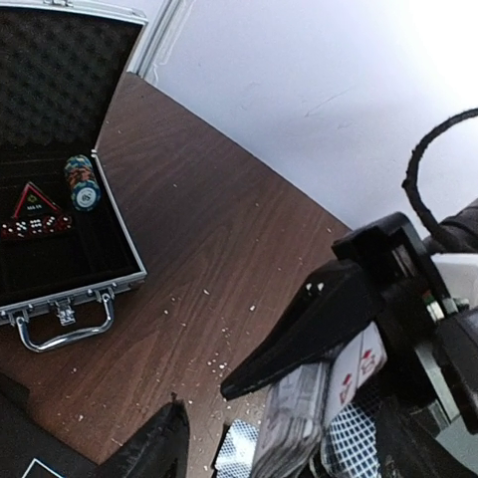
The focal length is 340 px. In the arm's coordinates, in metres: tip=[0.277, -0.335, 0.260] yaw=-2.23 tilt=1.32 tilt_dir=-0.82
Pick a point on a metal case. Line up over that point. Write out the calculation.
Metal case: pixel (16, 314)
Spot straight below the gripper: (282, 420)
Error right in the picture ≈ -0.157 m
Error up in the picture ≈ 0.101 m
Picture right, in the arm's axes = (cos(yaw), sin(yaw)) = (cos(-2.23), sin(-2.23)) = (-0.612, -0.790)
Picture up, in the arm's axes = (-sin(yaw), cos(yaw)) = (0.790, -0.612)
Move = error right * picture right + error up * picture up = -0.157 * (-0.612, -0.790) + 0.101 * (0.790, -0.612) = (0.176, 0.062) m
Goal = tip + move = (0.277, -0.335) + (0.176, 0.062) = (0.453, -0.273) m
Length of the move = sqrt(0.176^2 + 0.062^2) = 0.187 m
Lined up before the move (within 0.02 m)? 0.187 >= 0.02, so no
